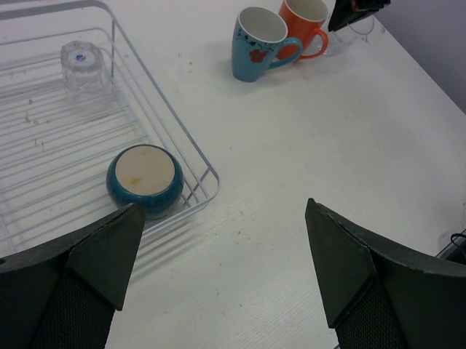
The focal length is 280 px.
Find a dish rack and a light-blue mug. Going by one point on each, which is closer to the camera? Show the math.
Dish rack: pixel (59, 145), depth ≈ 38.7 cm
Light-blue mug: pixel (261, 30), depth ≈ 47.0 cm
Depths: 38.7 < 47.0
Answer: dish rack
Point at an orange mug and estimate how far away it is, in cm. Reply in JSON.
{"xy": [304, 16], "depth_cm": 52.1}
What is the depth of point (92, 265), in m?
0.10
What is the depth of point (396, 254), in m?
0.08
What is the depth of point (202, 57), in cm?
51.9
